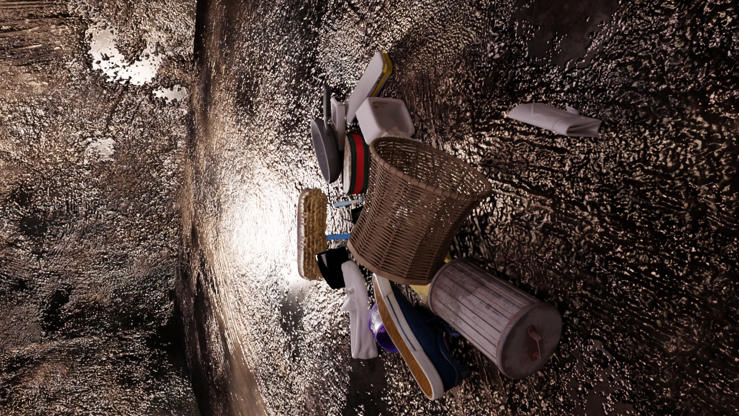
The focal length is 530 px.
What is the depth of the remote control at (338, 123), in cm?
138.3
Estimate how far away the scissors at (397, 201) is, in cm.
116.6
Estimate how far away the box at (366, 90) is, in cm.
128.4
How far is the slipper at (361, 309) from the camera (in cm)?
133.2
